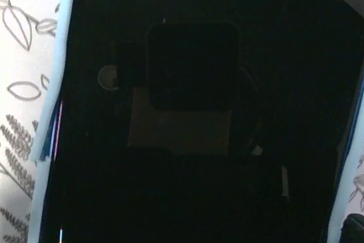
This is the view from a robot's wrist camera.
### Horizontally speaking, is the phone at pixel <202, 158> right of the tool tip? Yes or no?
yes

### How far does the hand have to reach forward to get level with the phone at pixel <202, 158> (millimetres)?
10

